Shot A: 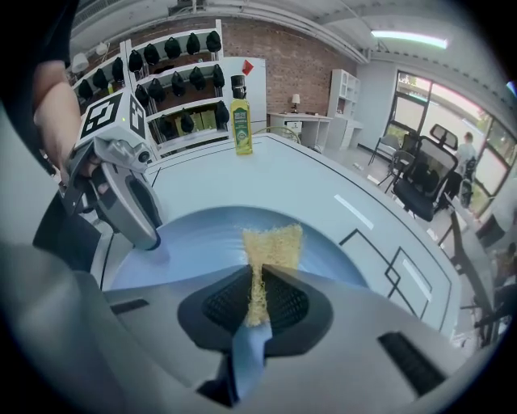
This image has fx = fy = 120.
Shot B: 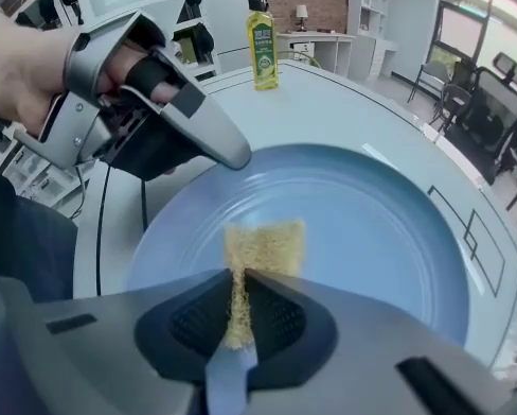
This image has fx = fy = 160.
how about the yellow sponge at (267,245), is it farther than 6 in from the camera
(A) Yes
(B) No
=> (B)
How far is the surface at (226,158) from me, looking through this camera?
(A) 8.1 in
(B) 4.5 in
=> (B)
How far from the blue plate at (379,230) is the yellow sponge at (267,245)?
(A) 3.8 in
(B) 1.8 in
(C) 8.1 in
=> (A)
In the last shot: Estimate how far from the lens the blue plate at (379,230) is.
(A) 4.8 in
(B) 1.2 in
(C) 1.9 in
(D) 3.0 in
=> (A)
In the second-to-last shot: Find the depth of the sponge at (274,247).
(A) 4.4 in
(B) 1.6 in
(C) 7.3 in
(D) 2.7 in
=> (A)
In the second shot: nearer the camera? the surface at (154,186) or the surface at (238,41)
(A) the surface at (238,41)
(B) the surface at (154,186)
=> (B)
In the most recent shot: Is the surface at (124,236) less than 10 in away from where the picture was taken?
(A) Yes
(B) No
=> (A)
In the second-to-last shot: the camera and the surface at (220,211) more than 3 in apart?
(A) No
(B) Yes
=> (B)
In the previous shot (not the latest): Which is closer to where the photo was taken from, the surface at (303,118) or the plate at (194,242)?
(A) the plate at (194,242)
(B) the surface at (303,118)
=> (A)
